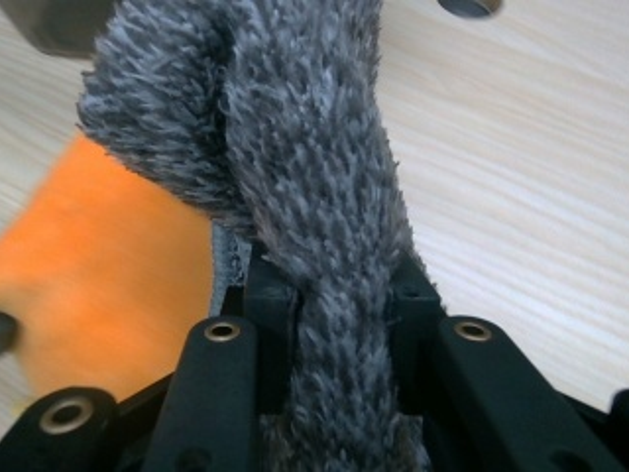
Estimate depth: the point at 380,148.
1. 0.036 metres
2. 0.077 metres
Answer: 2
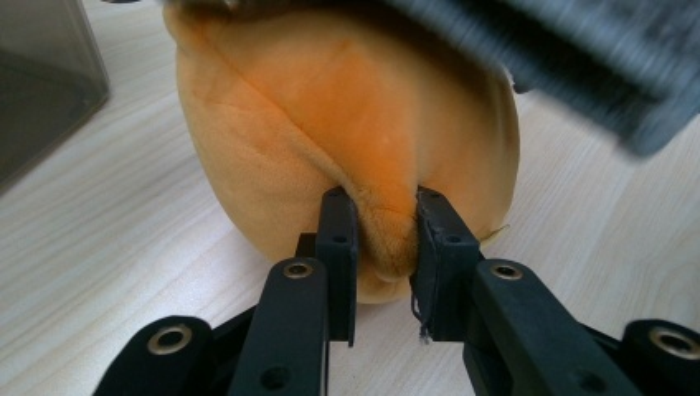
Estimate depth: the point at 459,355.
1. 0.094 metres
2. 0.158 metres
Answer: 2
